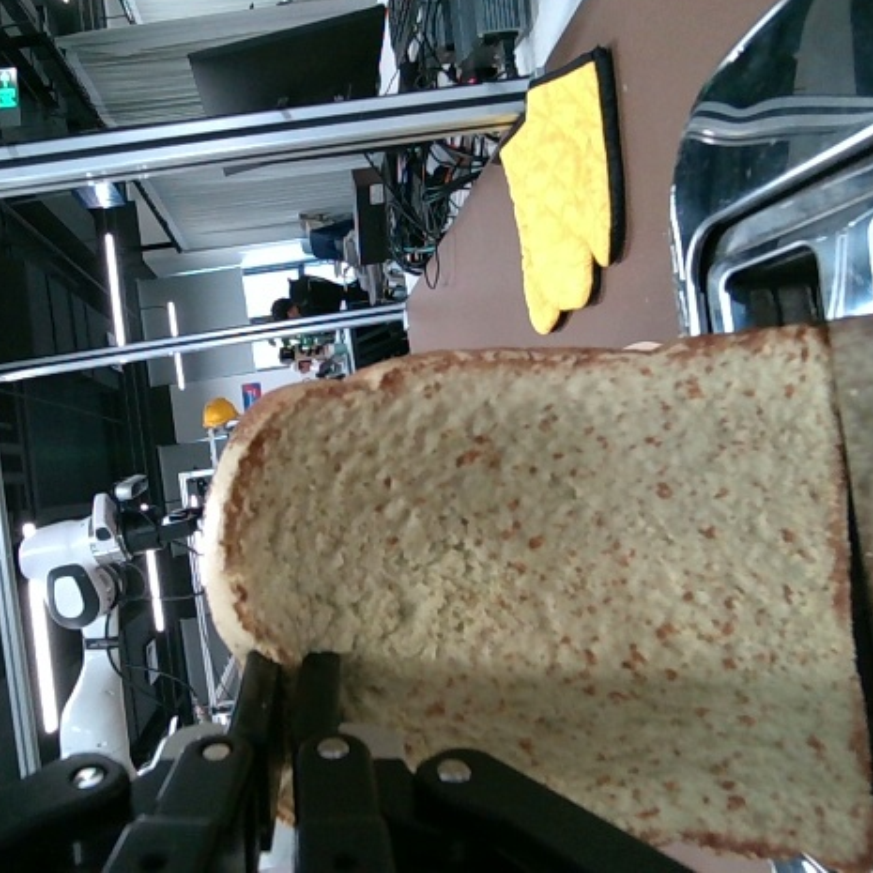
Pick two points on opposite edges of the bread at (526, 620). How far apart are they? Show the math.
True span ≈ 13.4 cm
Edges: (227, 642), (847, 597)
Span in pixels = √((847 − 227)² + (642 − 597)²) = 622 px
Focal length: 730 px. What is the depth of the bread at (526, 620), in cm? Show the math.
Distance from the camera = focal length × true span / span in pixels = 730 × 13.4 / 622 = 15.7 cm
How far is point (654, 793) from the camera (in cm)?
15.9
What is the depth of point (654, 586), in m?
0.16
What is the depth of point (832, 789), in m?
0.16
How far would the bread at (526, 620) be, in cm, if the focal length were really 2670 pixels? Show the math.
Distance from the camera = focal length × true span / span in pixels = 2670 × 13.4 / 622 = 57.5 cm
